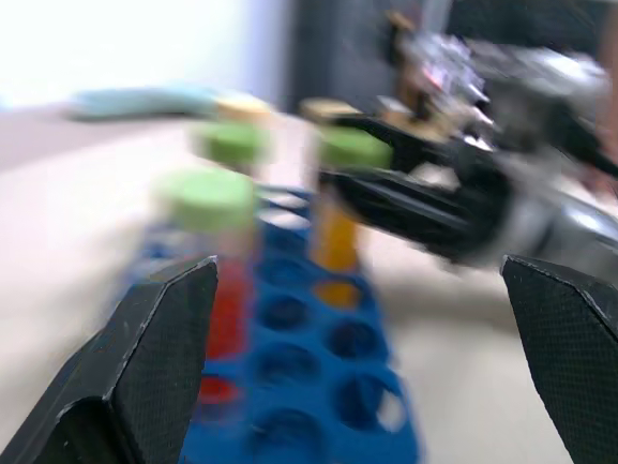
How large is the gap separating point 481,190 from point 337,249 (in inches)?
3.42

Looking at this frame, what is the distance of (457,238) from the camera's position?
0.716 feet

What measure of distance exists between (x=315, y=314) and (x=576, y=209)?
0.164 meters

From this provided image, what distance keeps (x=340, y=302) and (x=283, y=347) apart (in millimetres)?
53

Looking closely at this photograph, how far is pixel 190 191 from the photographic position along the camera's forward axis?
15.7 cm

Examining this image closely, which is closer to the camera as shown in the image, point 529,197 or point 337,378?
point 337,378

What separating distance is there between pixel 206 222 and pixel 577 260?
219mm

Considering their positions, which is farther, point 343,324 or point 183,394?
point 343,324

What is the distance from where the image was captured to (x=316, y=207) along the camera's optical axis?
25.0cm

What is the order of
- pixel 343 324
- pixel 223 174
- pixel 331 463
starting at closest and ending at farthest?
pixel 331 463 < pixel 223 174 < pixel 343 324

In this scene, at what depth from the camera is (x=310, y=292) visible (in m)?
0.234

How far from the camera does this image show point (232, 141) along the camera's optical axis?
21.5 centimetres

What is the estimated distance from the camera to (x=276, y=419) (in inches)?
6.54

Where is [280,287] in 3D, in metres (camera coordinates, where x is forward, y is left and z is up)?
(0.242, 0.016, -0.032)

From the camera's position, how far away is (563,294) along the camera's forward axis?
75mm

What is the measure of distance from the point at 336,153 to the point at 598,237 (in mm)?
158

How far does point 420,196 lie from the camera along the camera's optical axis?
0.692 ft

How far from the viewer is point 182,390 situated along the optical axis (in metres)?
0.077

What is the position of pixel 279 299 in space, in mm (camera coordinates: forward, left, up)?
(229, 16, -37)

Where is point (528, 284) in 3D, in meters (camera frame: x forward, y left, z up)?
(0.088, -0.047, -0.011)

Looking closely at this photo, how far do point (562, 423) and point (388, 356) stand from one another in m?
0.119

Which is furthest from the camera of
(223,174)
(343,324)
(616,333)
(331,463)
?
(343,324)

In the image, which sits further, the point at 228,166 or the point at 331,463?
the point at 228,166
